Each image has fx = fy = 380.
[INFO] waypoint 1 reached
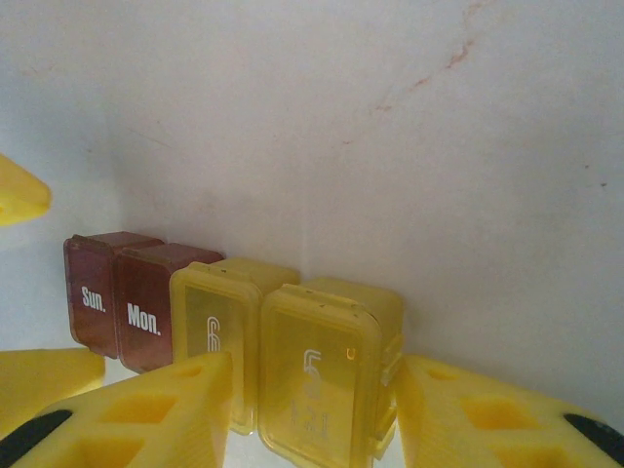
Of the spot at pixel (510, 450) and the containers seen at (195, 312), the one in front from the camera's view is the spot at pixel (510, 450).
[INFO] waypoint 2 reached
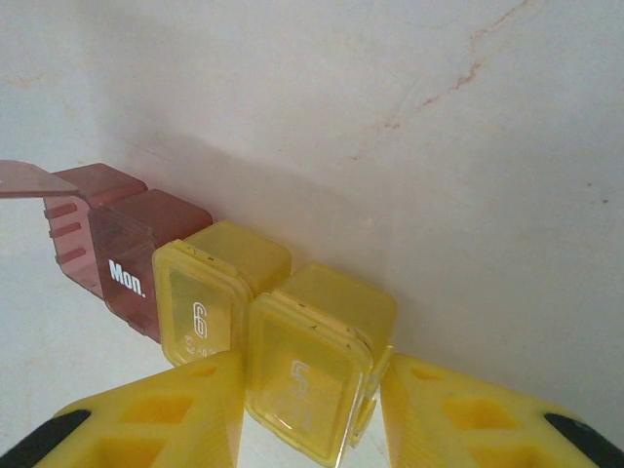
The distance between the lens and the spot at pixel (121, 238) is 4.0 inches.
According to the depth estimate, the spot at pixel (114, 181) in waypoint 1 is 5.9 inches from the camera.
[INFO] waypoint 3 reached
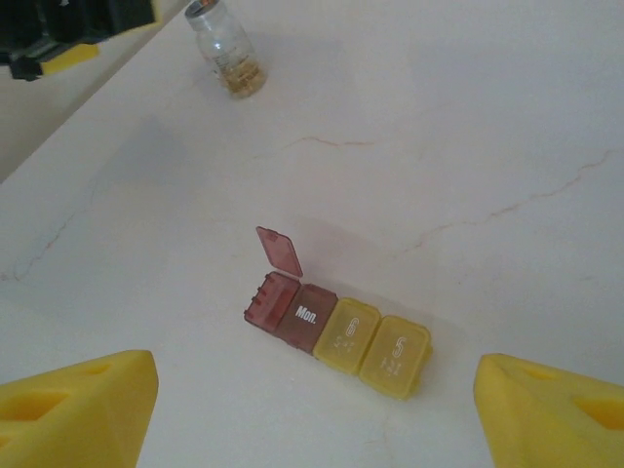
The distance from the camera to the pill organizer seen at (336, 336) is 8.7 inches.
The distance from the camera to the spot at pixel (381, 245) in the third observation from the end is 3.7 inches.
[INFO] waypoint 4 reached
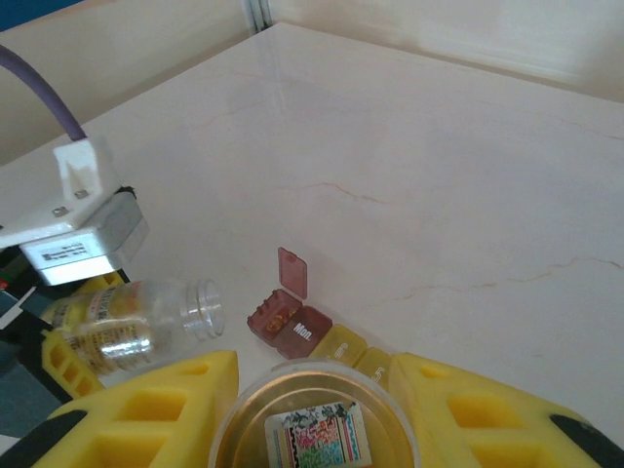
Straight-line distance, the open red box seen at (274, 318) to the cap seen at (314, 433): 8.4 inches.
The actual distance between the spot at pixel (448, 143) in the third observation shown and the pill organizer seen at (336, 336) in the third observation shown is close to 7.0 inches.
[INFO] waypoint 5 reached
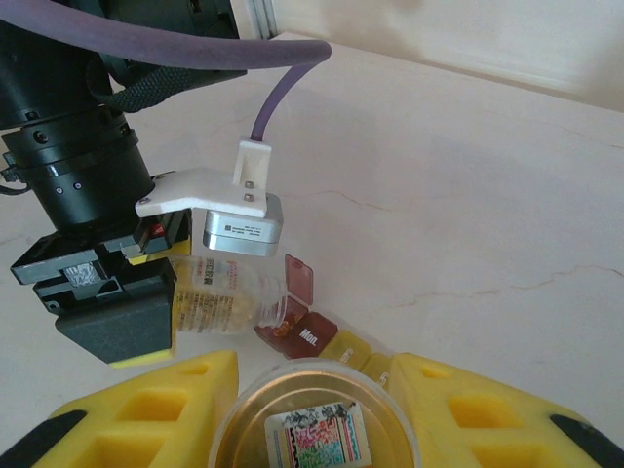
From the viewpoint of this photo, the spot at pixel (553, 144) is 16.1 inches away.
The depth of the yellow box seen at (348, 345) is 10.4 inches.
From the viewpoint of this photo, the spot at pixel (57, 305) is 7.6 inches away.
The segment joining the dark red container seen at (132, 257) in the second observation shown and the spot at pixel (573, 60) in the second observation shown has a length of 4.4 inches.
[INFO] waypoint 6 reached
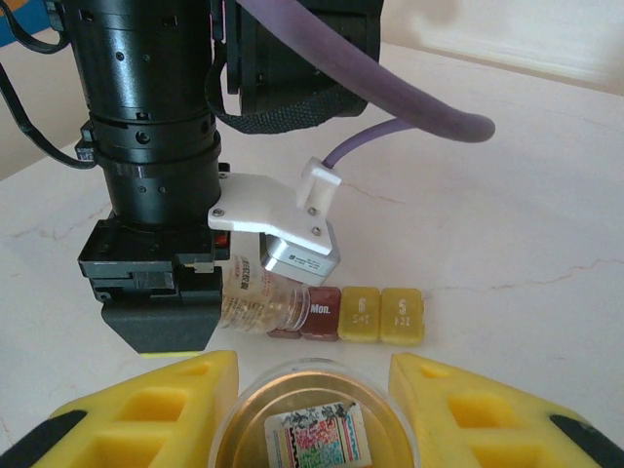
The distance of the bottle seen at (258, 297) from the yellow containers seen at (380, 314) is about 3.4 inches.
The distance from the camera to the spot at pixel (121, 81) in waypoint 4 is 26.1 inches.
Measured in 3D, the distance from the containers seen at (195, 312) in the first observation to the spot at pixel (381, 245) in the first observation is 1.9 inches.
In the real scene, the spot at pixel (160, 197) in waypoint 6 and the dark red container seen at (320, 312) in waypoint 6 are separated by 6.0 inches, point to point.
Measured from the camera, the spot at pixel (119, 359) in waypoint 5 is 8.3 inches away.
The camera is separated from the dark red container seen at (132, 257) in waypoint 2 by 4.0 inches.
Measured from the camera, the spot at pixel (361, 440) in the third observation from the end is 2.8 inches away.
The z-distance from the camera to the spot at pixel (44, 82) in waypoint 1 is 6.6 inches.
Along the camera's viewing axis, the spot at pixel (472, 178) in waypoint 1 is 3.2 inches out.
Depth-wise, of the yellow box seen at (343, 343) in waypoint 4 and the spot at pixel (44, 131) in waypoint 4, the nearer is the yellow box seen at (343, 343) in waypoint 4.
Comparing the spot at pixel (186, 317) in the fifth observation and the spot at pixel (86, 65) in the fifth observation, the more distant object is the spot at pixel (186, 317) in the fifth observation.
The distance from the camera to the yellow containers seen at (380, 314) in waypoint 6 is 10.7 inches.
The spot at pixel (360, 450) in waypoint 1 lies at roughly 3.2 inches from the camera.
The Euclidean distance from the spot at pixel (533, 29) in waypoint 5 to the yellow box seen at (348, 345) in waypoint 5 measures 17.8 inches.
